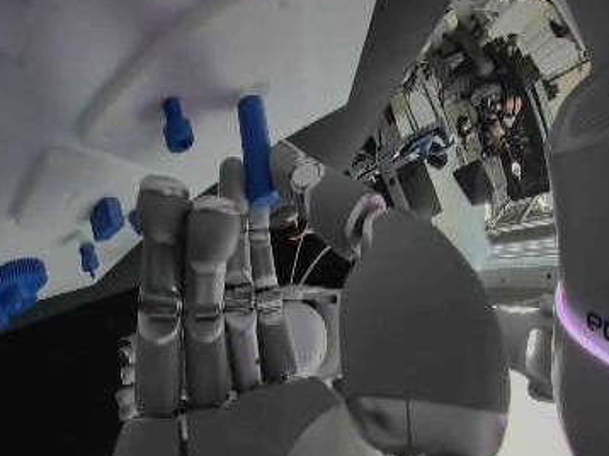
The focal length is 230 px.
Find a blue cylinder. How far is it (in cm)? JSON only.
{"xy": [179, 133], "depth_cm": 8.6}
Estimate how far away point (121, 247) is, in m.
0.21
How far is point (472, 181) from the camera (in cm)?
225.6
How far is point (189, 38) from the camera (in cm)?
6.9
